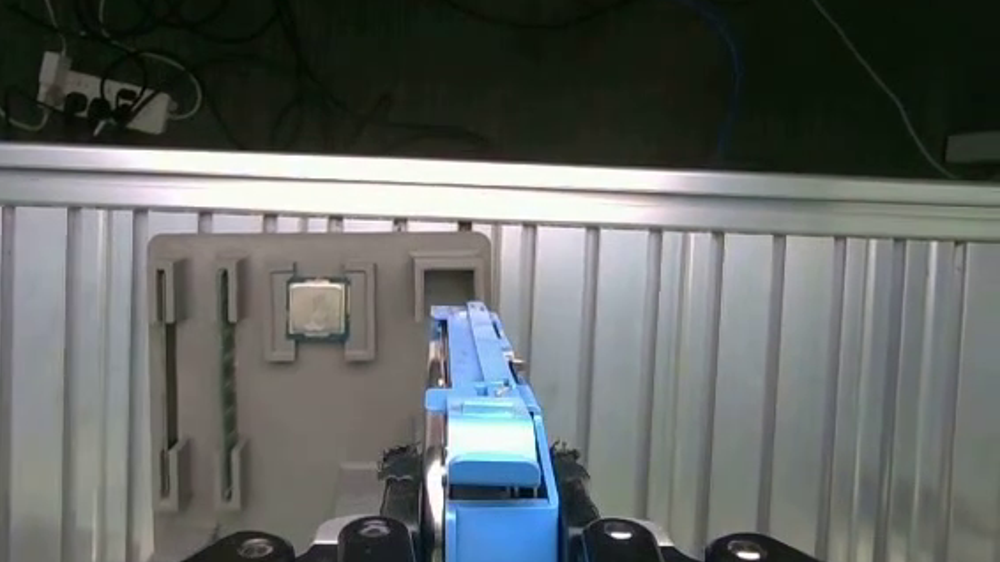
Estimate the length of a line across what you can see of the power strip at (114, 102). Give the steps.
Physical size ~ 22.8 cm
Endpoints: (40, 75), (166, 122)
Size in pixels = sqrt((166 - 40)**2 + (122 - 75)**2) = 134 px
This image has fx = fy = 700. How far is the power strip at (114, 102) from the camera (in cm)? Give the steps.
Distance = focal length * physical size / size in pixels = 700 * 22.8 / 134 = 119.1 cm
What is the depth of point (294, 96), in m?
1.22
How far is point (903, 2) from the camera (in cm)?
125.0
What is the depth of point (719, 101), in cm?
124.9
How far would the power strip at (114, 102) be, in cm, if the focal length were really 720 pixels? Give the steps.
Distance = focal length * physical size / size in pixels = 720 * 22.8 / 134 = 122.5 cm
